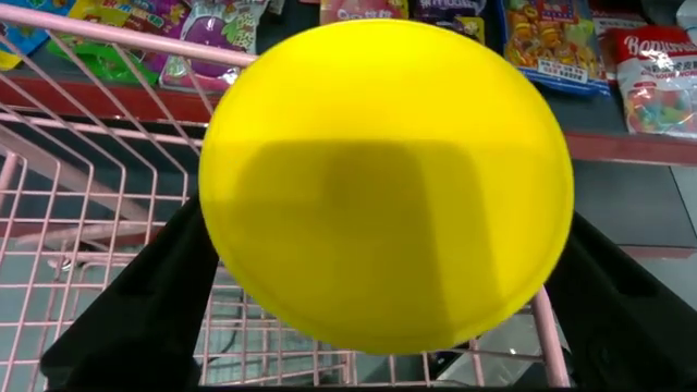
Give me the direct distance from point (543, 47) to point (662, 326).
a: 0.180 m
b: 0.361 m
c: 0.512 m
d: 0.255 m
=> c: 0.512 m
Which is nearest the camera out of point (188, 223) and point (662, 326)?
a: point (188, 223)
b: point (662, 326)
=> b: point (662, 326)
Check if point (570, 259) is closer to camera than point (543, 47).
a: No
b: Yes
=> b: Yes
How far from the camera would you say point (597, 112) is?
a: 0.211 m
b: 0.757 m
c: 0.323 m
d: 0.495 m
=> d: 0.495 m
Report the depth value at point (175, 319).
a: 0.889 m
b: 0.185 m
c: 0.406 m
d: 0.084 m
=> d: 0.084 m
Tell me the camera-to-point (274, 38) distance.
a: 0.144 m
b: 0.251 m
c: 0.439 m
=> c: 0.439 m
